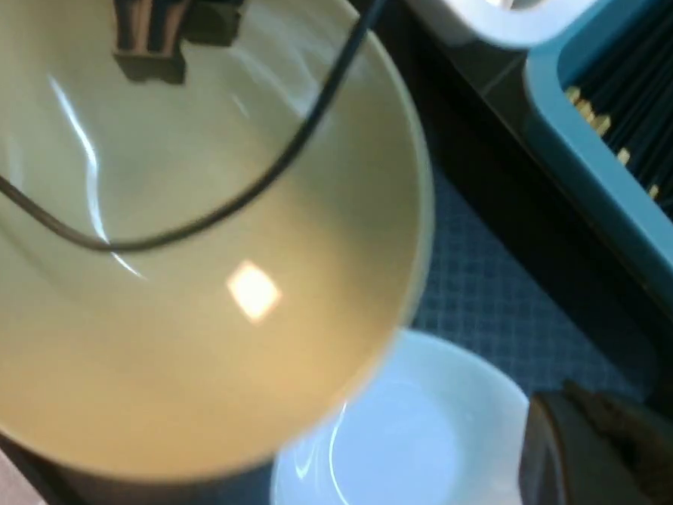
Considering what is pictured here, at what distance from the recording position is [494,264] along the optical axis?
37.4cm

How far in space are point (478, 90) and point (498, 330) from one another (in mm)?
134

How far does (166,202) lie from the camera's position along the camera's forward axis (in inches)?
13.58

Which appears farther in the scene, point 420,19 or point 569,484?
point 420,19

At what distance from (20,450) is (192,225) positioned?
0.14m

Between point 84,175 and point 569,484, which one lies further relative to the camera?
point 84,175

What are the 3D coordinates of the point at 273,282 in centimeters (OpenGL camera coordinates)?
(-3.2, -1.5, -34.6)

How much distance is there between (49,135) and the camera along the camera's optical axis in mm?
326

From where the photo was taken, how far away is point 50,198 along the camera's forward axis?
0.33 metres

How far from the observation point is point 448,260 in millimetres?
371

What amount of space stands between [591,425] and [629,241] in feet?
0.94

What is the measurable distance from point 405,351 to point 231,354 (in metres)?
0.09

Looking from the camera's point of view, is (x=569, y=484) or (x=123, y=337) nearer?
(x=569, y=484)

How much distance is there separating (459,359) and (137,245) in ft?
0.57

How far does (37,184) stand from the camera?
32.4cm

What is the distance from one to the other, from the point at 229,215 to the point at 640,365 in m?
0.24

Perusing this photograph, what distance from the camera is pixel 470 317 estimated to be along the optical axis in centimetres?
37.0

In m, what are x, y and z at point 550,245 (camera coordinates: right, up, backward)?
(0.117, 0.004, -0.378)

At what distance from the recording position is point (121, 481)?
343 mm

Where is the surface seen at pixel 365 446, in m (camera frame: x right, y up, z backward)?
(0.015, -0.101, -0.354)

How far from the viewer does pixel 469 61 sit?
38.6cm
